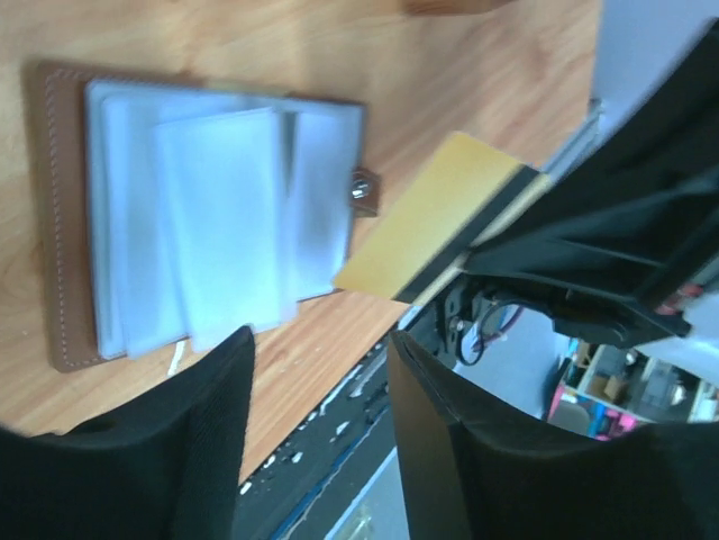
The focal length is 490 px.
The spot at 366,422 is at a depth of 36.3 centimetres.
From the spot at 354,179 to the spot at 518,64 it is 23.2 centimetres.
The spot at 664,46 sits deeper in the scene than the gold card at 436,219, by 34.5 centimetres.
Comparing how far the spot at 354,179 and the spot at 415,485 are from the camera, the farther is the spot at 354,179.
